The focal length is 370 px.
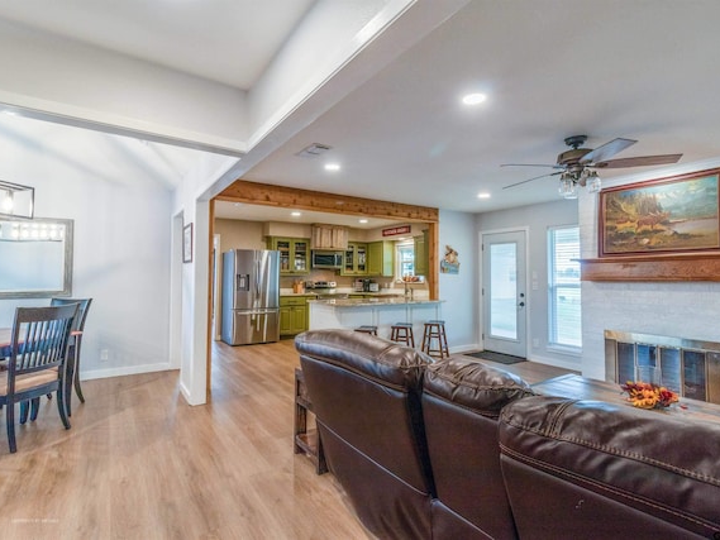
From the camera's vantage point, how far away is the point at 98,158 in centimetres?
420

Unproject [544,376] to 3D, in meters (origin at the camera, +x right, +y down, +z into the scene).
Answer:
(2.40, 1.39, 4.84)

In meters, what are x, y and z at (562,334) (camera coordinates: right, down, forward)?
(2.93, 0.93, 5.38)

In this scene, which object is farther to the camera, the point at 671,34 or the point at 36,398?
the point at 36,398

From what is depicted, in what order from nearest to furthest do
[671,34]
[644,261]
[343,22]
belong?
[343,22], [671,34], [644,261]

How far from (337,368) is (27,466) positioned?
238cm

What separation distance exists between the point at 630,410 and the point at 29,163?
18.3 ft

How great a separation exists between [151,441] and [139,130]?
2.24m

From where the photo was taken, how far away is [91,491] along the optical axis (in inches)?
83.1

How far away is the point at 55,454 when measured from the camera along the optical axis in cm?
252

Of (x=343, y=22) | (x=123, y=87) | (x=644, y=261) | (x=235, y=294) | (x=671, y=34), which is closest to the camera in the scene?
(x=343, y=22)

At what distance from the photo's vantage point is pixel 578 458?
2.62 ft

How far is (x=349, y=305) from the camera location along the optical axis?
5.05 m

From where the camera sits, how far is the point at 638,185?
4.06m

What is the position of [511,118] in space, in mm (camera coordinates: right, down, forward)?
(1073, -1076, 2624)

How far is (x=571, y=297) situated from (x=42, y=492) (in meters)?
5.87

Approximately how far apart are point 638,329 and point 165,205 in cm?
587

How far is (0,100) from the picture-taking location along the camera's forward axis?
5.83 ft

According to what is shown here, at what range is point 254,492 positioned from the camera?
2.13 m

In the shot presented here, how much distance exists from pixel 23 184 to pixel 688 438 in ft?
18.5

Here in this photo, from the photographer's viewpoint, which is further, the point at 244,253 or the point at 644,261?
the point at 244,253

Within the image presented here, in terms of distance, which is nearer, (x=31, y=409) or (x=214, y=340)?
(x=31, y=409)

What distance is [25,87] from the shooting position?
183 cm
